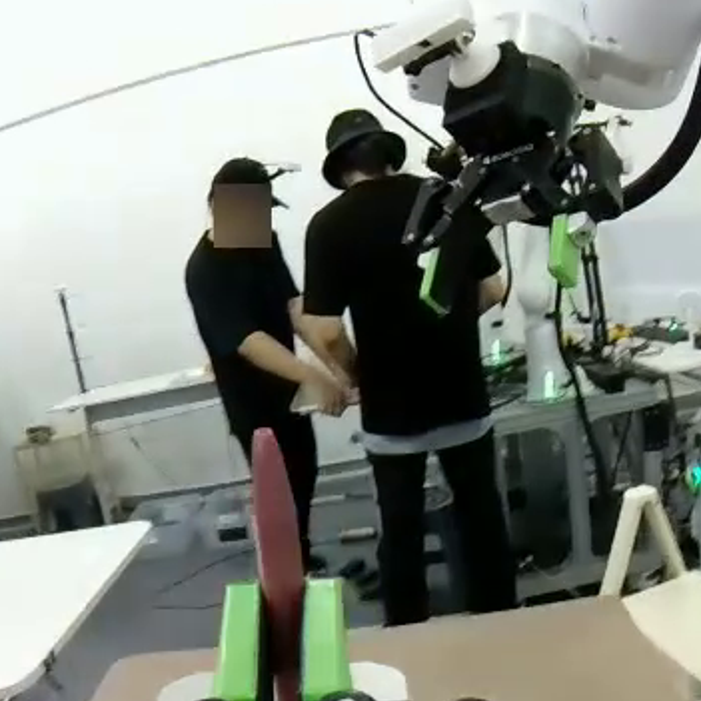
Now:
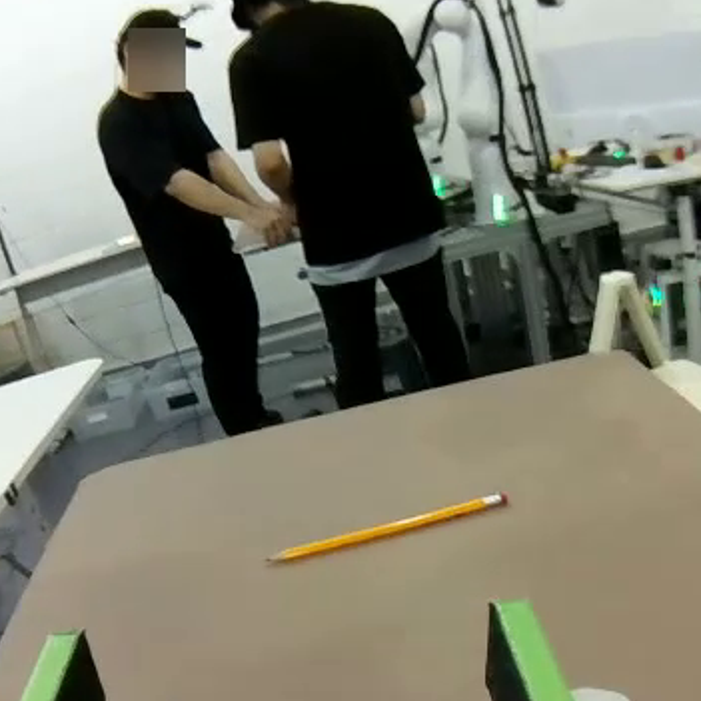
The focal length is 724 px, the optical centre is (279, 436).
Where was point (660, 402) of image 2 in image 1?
[637, 662]
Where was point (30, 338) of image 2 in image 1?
[94, 453]
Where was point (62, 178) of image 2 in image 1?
[139, 302]
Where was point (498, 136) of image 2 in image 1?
[554, 314]
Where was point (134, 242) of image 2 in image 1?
[205, 376]
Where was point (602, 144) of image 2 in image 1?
[657, 320]
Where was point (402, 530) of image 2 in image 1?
out of view
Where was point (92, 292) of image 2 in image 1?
[157, 416]
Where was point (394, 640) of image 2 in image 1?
out of view
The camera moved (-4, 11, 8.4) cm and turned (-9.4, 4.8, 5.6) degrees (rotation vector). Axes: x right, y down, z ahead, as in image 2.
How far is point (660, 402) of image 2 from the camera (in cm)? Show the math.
Same point in image 1: (637, 662)
Lens distortion: too large to triangulate
Estimated depth ≈ 59.0 cm
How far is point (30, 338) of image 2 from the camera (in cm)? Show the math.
Same point in image 1: (94, 453)
Lens distortion: too large to triangulate
Estimated depth ≈ 376.3 cm
